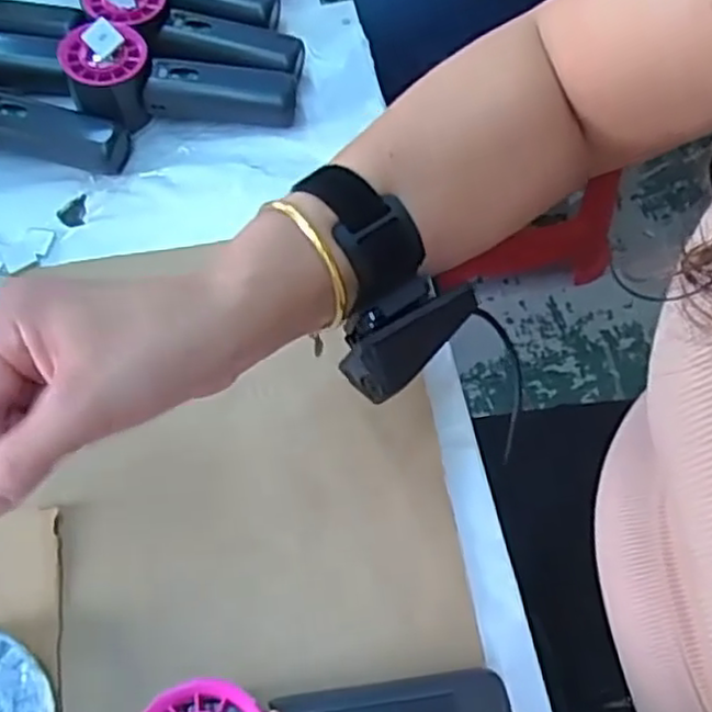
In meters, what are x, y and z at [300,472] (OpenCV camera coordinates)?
(-0.030, 0.062, 0.399)

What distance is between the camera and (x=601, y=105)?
0.34 meters

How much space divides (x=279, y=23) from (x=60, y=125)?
0.642ft

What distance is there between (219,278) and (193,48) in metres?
0.30

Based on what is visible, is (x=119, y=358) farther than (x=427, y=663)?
No

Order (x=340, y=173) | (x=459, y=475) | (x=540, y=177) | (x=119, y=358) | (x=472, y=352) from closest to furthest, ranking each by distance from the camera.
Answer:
(x=119, y=358) → (x=340, y=173) → (x=540, y=177) → (x=459, y=475) → (x=472, y=352)

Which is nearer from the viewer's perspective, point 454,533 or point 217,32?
point 454,533

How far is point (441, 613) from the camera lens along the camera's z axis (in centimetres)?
37.6

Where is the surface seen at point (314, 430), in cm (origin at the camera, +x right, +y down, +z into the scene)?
(-2.3, 4.1, 41.2)

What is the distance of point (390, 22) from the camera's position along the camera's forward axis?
2.811 feet

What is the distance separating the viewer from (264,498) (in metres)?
0.39

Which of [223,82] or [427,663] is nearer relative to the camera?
[427,663]

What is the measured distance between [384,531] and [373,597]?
0.03 m

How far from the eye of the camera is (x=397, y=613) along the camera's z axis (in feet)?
1.24

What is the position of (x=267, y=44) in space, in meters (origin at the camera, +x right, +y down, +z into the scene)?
(-0.063, -0.221, 0.540)

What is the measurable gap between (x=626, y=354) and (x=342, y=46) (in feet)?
2.82

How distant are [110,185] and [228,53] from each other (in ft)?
0.41

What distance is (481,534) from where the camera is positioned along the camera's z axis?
1.286 feet

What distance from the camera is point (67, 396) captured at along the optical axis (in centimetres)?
27.8

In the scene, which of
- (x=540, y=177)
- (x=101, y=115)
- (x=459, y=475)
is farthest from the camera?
(x=101, y=115)

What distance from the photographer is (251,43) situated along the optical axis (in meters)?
0.54

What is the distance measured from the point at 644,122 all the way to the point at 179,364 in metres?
0.22

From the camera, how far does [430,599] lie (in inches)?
14.93
